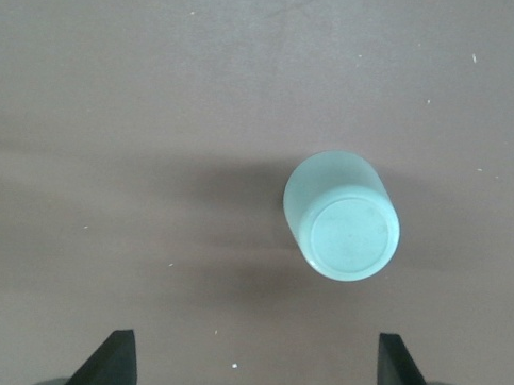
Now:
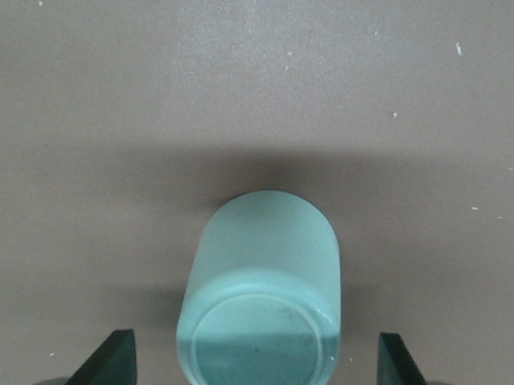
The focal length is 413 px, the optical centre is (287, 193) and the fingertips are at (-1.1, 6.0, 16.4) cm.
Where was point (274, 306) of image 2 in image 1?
[362, 207]
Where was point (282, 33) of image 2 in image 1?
[355, 41]
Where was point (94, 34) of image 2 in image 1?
[226, 36]
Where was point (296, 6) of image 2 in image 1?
[366, 24]
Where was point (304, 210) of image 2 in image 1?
[362, 161]
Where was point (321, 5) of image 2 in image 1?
[383, 24]
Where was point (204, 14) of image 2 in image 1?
[304, 26]
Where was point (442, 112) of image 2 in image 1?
[460, 101]
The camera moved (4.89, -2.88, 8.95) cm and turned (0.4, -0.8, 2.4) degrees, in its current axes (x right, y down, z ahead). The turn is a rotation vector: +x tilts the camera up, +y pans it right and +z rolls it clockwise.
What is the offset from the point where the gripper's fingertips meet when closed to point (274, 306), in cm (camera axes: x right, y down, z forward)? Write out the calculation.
Same point in image 1: (362, 207)
Lens distortion: small
With the camera's turn undone = (362, 207) rotated by (-0.4, 0.8, -2.4) degrees = (369, 207)
Disparity in y = 207 − 306 = -99 px
Pixels from centre = 207 − 193 = 14 px
Depth = (focal length × move down − pixels from centre × move ahead) / disparity = (413 × (-2.88) − 14 × 8.95) / (-99) = (-1189.44 − 125.3) / (-99) = -1314.74 / (-99) = 13.3 cm
Right of the camera = (x − centre x) × depth / focal length = (274 − 287) × 13.3 / 413 = -0.4 cm
Down from the camera = (y − centre y) × depth / focal length = (306 − 193) × 13.3 / 413 = 3.6 cm
From the fingertips = (right, down, depth) − fingertips = (-0.4, 3.6, 13.3) − (-1.1, 6.0, 16.4) = (0.7, -2.4, -3.1) cm
Is that point where the fingertips would close? no
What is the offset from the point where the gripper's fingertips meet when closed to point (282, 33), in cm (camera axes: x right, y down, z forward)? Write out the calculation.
Same point in image 1: (355, 41)
Lens distortion: small
With the camera's turn undone = (355, 41) rotated by (-0.4, 0.8, -2.4) degrees = (354, 41)
Disparity in x = 354 − 282 = 72 px
Pixels from centre = 354 − 287 = 67 px
Depth = (focal length × move right − pixels from centre × move ahead) / disparity = (413 × 4.89 − 67 × 8.95) / 72 = (2019.57 − 599.65) / 72 = 1419.92 / 72 = 19.7 cm
Right of the camera = (x − centre x) × depth / focal length = (282 − 287) × 19.7 / 413 = -0.2 cm
Down from the camera = (y − centre y) × depth / focal length = (33 − 193) × 19.7 / 413 = -7.6 cm
From the fingertips = (right, down, depth) − fingertips = (-0.2, -7.6, 19.7) − (-1.1, 6.0, 16.4) = (0.9, -13.6, 3.3) cm
Is that point where the fingertips would close? no
